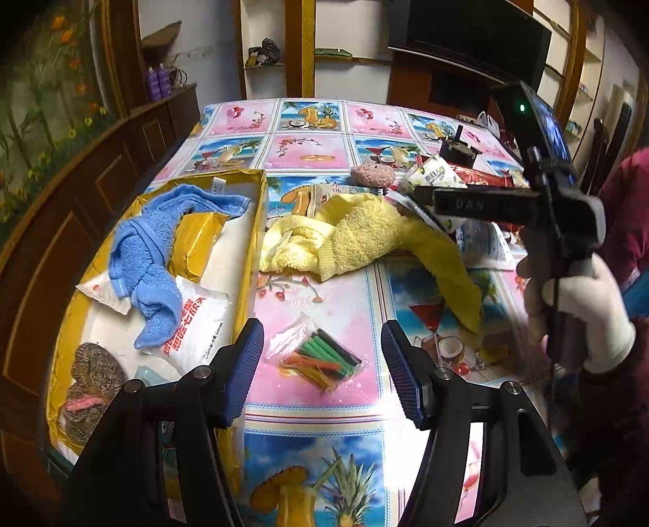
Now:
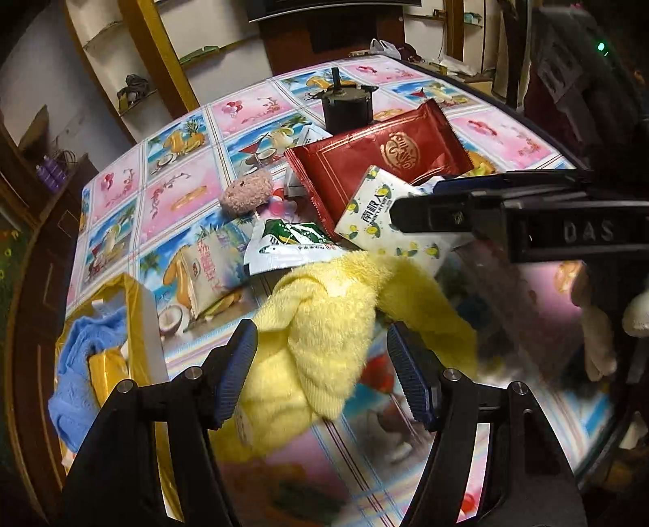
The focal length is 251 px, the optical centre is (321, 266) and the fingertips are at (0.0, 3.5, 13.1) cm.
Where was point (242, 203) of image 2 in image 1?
[372, 178]
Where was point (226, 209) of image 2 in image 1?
[356, 178]
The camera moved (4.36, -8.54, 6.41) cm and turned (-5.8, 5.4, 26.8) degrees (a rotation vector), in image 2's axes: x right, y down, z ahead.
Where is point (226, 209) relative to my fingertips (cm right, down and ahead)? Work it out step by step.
Same point in image 1: (356, 178)
Lens distortion: small
With the camera's turn undone = (356, 178) rotated by (5.8, -5.4, -26.8) degrees = (283, 148)
Parallax in y = 148 - 209 = -61 px
Pixels from centre = 148 - 266 = -118 px
Depth = (focal length * move down - pixels from centre * move ahead) / parallax = (251 * (-8.54) - (-118) * 6.41) / (-61) = (-2143.54 - (-756.38)) / (-61) = -1387.16 / (-61) = 22.7 cm
Right of the camera ~ -9.1 cm
Down from the camera ~ -5.5 cm
From the fingertips = (right, down, depth) - fingertips = (-9.1, -5.5, 22.7) - (0.0, 3.5, 13.1) = (-9.1, -9.0, 9.6) cm
Between the fingers? no
